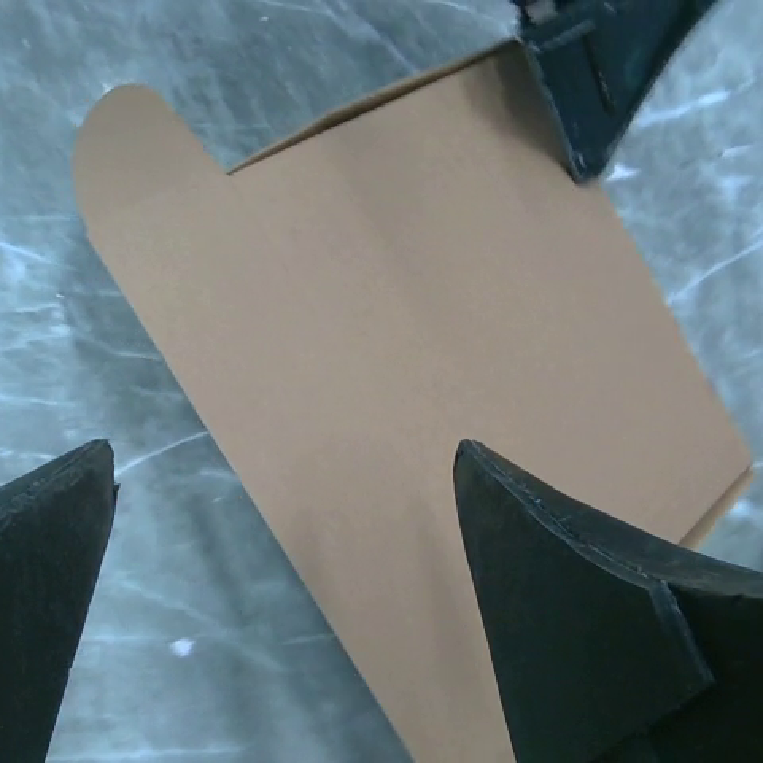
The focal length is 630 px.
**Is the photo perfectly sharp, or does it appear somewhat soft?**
The photo appears somewhat soft, with little fine detail.

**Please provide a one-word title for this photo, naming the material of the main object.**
Cardboard

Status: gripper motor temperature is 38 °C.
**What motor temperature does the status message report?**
The status message reports a gripper motor temperature of 38 °C.

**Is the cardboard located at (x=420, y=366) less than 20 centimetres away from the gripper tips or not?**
yes

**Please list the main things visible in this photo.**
The photo shows a flat brown cardboard item, dark gripper parts and a grey marbled surface.

